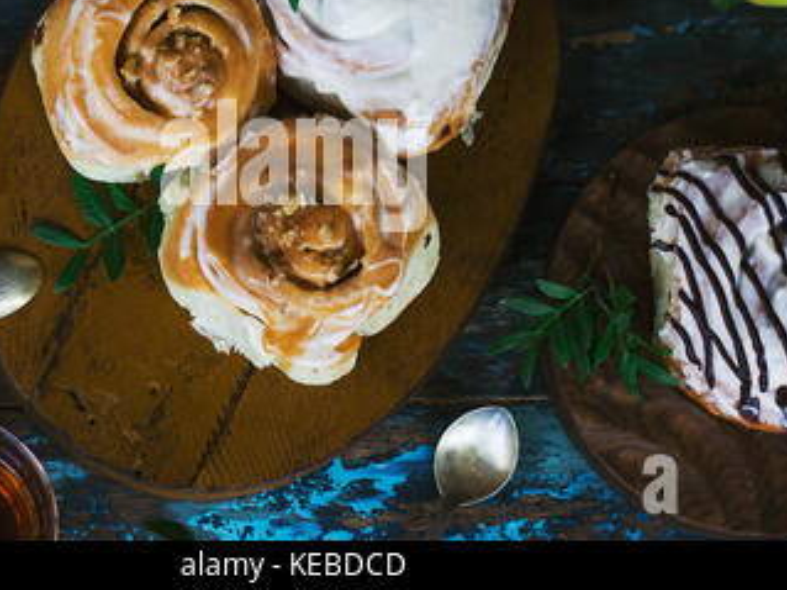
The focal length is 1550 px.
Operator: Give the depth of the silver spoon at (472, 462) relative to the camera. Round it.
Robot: 62 centimetres.
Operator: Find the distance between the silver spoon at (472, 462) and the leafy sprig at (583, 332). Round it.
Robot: 8 centimetres.
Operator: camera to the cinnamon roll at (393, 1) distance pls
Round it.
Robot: 55 centimetres.
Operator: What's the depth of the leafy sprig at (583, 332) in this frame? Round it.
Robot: 58 centimetres.
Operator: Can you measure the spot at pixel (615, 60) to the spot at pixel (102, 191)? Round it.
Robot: 21 centimetres.
